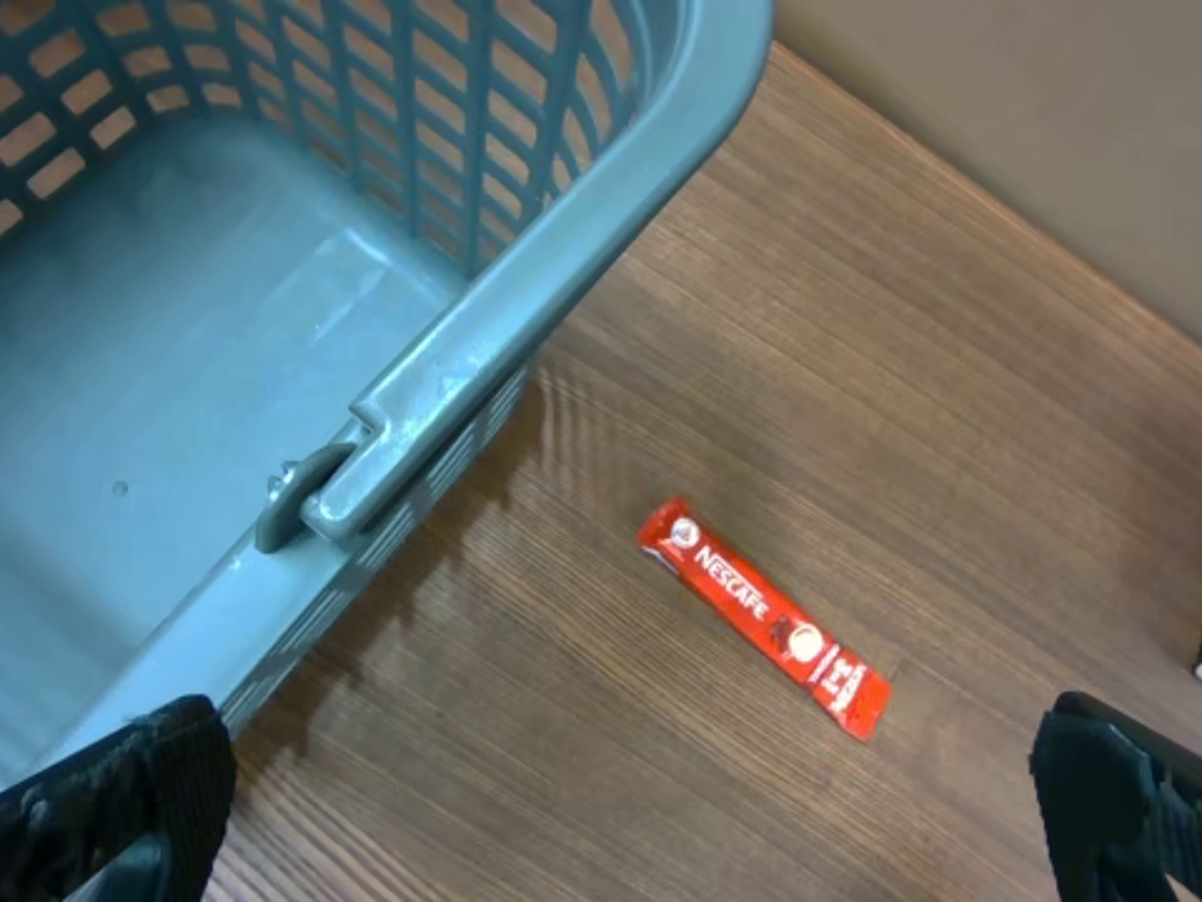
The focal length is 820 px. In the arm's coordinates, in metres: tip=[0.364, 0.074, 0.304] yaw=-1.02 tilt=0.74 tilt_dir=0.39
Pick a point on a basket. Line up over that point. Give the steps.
Basket: pixel (231, 224)
Going straight down, the gripper lands at: (533, 694)
Offset right in the image ≈ -0.165 m
Offset up in the image ≈ 0.229 m
Image right, in the arm's axes = (cos(yaw), sin(yaw)) = (cos(-1.02), sin(-1.02)) = (0.523, -0.852)
Image up, in the arm's axes = (-sin(yaw), cos(yaw)) = (0.852, 0.523)
Move = offset right × image right + offset up × image up = -0.165 × (0.523, -0.852) + 0.229 × (0.852, 0.523) = (0.109, 0.260) m
Target = tip + move = (0.364, 0.074) + (0.109, 0.260) = (0.473, 0.334) m
Length of the move = √(0.109² + 0.260²) = 0.282 m
Already lined up (within 0.02 m)? 0.282 ≥ 0.02, so no
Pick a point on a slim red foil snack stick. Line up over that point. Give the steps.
Slim red foil snack stick: pixel (850, 690)
Going straight down, the gripper lands at: (533, 694)
Offset right in the image ≈ 0.163 m
Offset up in the image ≈ 0.003 m
Image right, in the arm's axes = (cos(yaw), sin(yaw)) = (cos(-1.02), sin(-1.02)) = (0.523, -0.852)
Image up, in the arm's axes = (-sin(yaw), cos(yaw)) = (0.852, 0.523)
Move = offset right × image right + offset up × image up = 0.163 × (0.523, -0.852) + 0.003 × (0.852, 0.523) = (0.088, -0.137) m
Target = tip + move = (0.364, 0.074) + (0.088, -0.137) = (0.452, -0.063) m
Length of the move = √(0.088² + (-0.137)²) = 0.163 m
Already lined up (within 0.02 m)? 0.163 ≥ 0.02, so no
